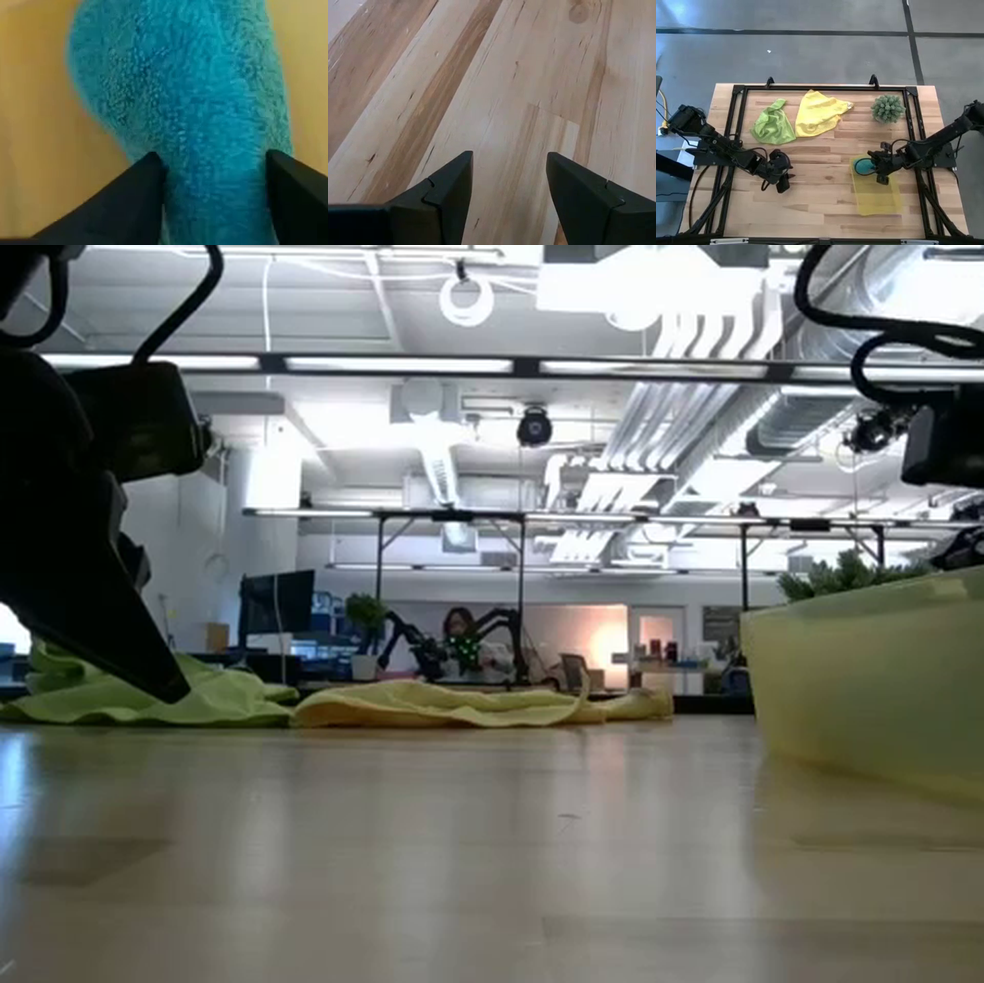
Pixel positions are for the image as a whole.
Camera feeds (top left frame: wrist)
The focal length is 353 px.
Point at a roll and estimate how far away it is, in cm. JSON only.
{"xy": [178, 72], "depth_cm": 10.3}
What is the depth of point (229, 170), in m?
0.097
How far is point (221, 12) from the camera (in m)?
0.107
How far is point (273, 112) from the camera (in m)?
0.109
